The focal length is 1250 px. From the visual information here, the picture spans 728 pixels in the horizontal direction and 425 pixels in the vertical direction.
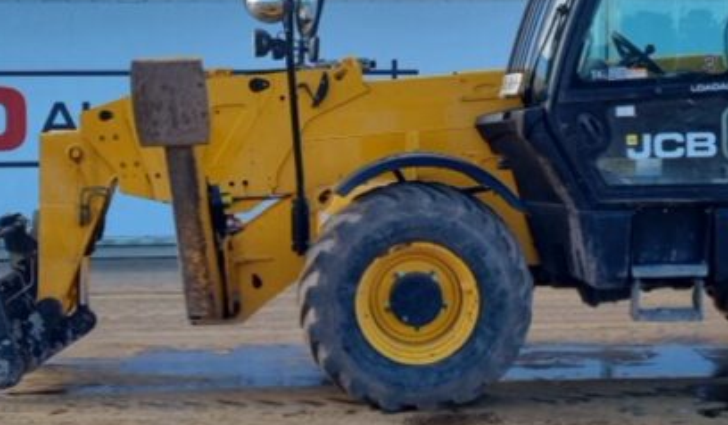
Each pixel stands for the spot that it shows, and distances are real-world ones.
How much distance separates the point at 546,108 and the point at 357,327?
1.41 m

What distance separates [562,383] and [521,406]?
624mm

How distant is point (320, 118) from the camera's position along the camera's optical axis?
667cm

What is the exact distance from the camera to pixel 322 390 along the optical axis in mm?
6761

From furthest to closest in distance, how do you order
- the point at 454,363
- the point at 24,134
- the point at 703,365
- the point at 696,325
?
the point at 24,134 → the point at 696,325 → the point at 703,365 → the point at 454,363

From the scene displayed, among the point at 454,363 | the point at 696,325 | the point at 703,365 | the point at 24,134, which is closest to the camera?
the point at 454,363

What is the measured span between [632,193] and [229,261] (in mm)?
2106

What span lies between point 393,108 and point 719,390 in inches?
90.1

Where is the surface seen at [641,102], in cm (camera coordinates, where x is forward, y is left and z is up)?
(614, -138, 54)

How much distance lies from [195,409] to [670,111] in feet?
9.20

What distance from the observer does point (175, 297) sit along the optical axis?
34.9 feet

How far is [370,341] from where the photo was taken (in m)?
6.12

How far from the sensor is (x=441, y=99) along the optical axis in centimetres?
670

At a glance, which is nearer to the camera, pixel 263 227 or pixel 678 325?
pixel 263 227

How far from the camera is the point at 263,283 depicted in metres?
6.64

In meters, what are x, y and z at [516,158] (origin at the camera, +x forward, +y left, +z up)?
(6.51, -0.80, 0.28)

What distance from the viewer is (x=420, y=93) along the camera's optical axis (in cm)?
669

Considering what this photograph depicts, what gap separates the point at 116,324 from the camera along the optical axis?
9.19 m

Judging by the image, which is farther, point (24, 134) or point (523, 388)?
point (24, 134)

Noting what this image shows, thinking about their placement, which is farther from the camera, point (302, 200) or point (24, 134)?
point (24, 134)

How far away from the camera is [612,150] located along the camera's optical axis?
6.18 metres

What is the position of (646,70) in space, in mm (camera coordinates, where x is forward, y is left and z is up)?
(6147, -1408, 706)

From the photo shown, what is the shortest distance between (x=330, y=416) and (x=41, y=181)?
1932 millimetres
